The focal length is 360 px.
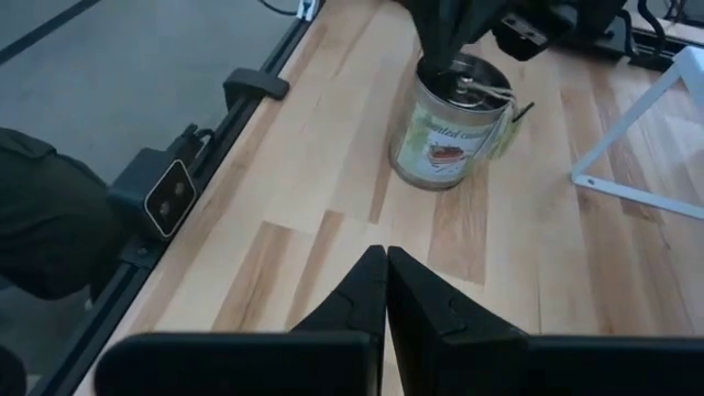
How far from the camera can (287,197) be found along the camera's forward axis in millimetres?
293

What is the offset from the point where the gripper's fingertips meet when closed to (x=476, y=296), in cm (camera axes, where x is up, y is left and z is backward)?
(-5.3, -8.2, -15.7)

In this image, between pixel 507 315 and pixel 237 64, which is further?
pixel 237 64

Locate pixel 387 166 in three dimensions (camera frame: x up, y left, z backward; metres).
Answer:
(0.030, -0.032, -0.329)

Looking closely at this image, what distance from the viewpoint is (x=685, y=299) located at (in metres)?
0.291

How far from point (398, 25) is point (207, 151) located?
31.6 centimetres

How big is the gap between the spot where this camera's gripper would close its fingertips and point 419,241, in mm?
183

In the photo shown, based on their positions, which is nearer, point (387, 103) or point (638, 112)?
point (638, 112)

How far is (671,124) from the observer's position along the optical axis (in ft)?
1.423

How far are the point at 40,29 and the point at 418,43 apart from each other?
212.7 centimetres

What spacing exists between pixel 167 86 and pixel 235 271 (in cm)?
164.1

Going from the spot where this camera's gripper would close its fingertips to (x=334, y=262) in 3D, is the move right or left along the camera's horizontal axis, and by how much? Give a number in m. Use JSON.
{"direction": "left", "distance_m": 0.024}

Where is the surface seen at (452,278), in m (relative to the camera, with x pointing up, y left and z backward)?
(-0.060, -0.076, -0.271)

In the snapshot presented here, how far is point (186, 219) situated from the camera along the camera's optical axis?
0.882 feet

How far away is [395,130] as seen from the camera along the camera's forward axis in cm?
33.6

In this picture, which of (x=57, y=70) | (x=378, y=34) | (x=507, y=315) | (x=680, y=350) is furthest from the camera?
(x=57, y=70)

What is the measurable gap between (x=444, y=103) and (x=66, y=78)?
1.896m

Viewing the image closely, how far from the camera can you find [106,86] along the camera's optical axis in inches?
61.08

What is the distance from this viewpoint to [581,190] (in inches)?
13.63

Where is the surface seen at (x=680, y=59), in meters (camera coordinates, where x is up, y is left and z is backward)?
(0.099, -0.231, -0.252)

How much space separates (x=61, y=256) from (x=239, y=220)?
52.5 cm

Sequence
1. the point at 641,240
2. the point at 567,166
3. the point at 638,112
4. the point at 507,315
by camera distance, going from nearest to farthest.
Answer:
1. the point at 507,315
2. the point at 638,112
3. the point at 641,240
4. the point at 567,166

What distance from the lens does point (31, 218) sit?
22.23 inches

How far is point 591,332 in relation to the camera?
0.858 feet

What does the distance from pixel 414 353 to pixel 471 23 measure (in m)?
0.265

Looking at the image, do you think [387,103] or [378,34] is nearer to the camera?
[387,103]

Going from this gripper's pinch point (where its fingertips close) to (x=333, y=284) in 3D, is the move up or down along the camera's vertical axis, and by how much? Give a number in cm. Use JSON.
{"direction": "down", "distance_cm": 4.1}
